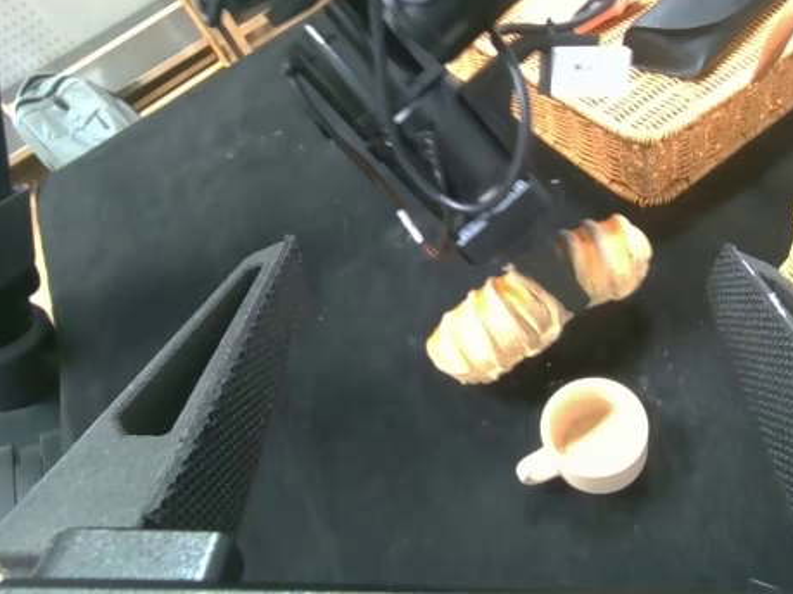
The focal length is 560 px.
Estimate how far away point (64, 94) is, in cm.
171.7
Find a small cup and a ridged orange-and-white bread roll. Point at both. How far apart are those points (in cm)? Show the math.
Small cup: at (596, 415), depth ~ 32.6 cm
Ridged orange-and-white bread roll: at (508, 320), depth ~ 31.1 cm
Difference in the image plane ~ 7.7 cm
Depth difference = 32.6 - 31.1 = 1.5 cm
Distance = sqrt(difference in the image plane**2 + depth difference**2) = sqrt(7.7**2 + 1.5**2) = 7.8 cm
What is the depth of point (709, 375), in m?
0.333
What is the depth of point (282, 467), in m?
0.375
